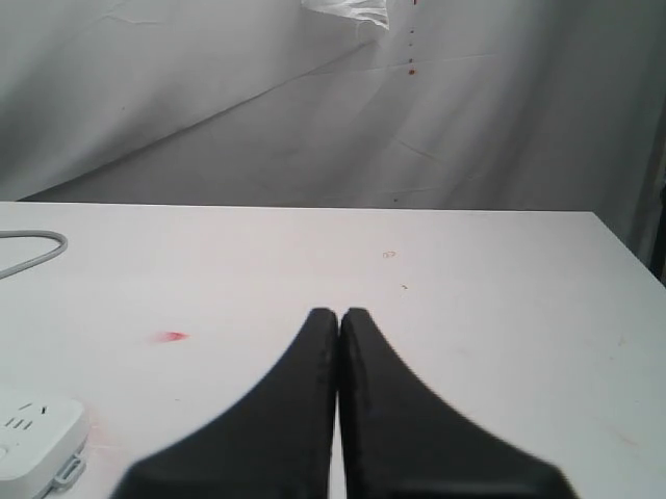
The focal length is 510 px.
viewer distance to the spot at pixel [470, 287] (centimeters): 52.9
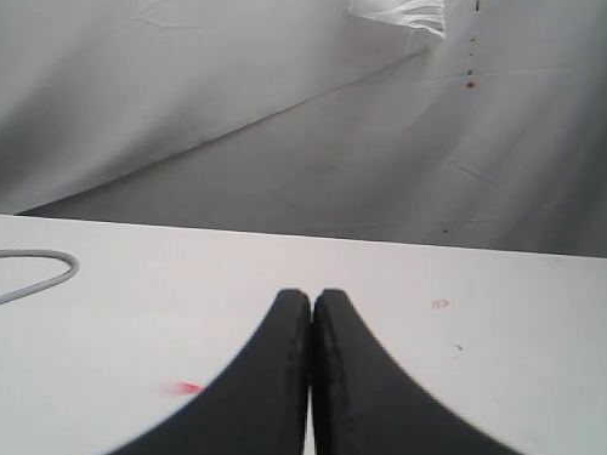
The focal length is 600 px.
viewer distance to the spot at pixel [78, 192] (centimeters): 104.1
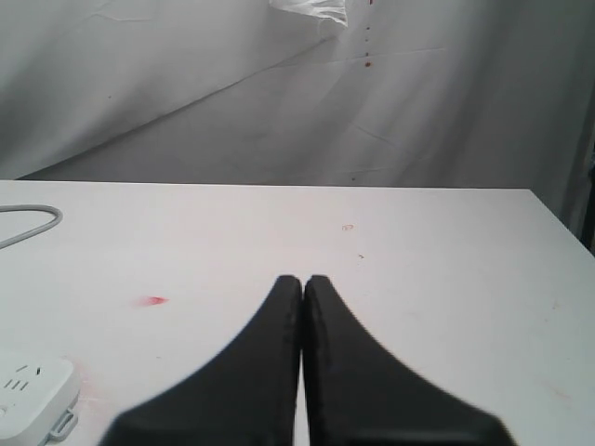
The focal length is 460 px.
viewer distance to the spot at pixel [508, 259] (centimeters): 52.7
